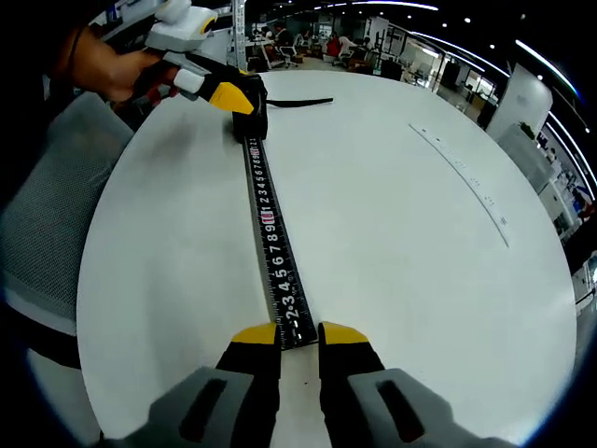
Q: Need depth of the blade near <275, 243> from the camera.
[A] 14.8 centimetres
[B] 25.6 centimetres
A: A
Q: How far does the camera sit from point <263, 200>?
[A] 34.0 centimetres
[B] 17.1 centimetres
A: B
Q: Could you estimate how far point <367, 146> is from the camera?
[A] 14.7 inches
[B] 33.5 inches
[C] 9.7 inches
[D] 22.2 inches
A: C
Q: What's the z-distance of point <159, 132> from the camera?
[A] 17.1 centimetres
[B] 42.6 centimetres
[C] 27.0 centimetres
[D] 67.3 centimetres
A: C
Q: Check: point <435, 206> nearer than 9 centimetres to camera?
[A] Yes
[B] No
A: B
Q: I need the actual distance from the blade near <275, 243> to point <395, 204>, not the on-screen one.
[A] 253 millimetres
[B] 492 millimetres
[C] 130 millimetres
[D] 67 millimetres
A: C
